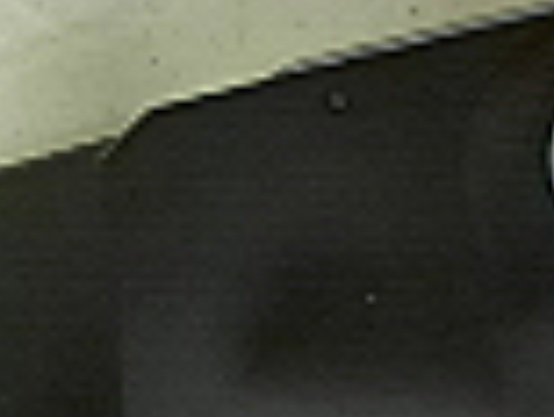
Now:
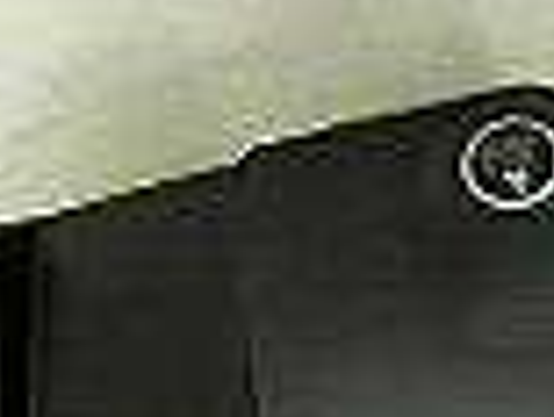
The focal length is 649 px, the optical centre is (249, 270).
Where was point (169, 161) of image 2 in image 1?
[85, 114]
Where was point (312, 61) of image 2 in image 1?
out of view
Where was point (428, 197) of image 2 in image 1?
[478, 212]
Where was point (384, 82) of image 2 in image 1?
out of view
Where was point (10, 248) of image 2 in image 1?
out of view
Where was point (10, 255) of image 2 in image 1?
out of view
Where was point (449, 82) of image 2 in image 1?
out of view
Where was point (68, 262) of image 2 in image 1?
out of view
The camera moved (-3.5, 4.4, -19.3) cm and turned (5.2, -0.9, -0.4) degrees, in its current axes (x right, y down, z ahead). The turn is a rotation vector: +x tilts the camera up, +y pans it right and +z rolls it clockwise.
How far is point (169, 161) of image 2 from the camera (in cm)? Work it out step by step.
Same point in image 1: (85, 114)
Lens distortion: small
Corrected for the turn = (85, 114) rotated by (-5.2, 0.9, 0.4) degrees = (99, 175)
Disparity in x = 99 - 169 = -70 px
Pixels from centre = 99 - 249 = -150 px
Depth = (focal length * move right - pixels from centre * move ahead) / disparity = (649 * (-3.5) - (-150) * (-19.3)) / (-70) = (-2271.5 - 2895) / (-70) = -5166.5 / (-70) = 73.8 cm
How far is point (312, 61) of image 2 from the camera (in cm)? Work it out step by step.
Same point in image 1: out of view, so can't triangulate
Depth by eye ≈ 71.3 cm
